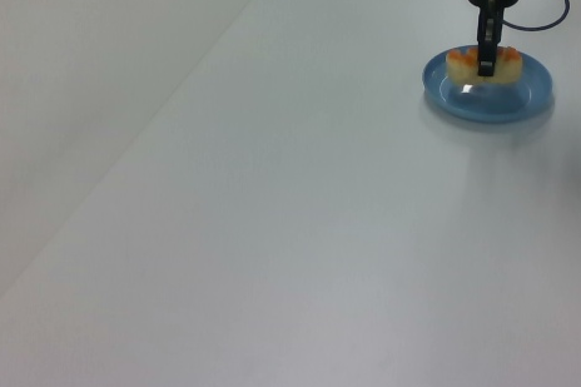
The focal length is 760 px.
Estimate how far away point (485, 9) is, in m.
1.09
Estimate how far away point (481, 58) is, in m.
1.12
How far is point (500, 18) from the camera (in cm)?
111.0
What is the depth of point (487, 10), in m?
1.08
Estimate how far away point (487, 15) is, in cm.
108.9
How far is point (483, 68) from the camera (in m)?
1.16
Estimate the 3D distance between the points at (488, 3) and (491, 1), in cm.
0.4
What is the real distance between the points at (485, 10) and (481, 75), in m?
0.12
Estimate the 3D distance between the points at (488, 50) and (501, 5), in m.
0.07
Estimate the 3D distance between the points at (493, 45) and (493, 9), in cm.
5.1
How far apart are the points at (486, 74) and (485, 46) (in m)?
0.08
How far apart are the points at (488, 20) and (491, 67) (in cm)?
9.2
